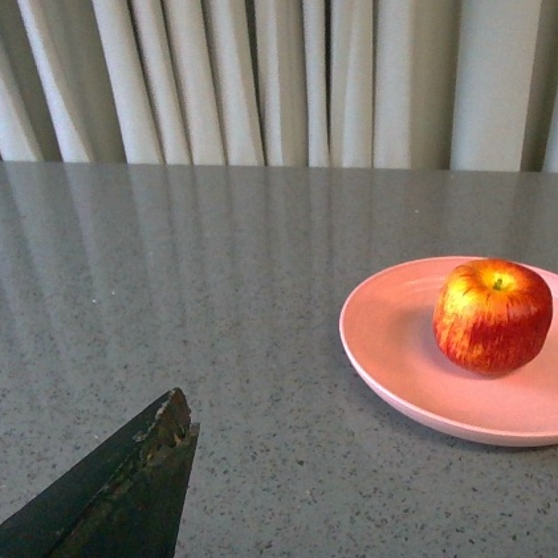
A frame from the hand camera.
- remaining gripper advance to the plate seen at (395, 358): 20.5cm.
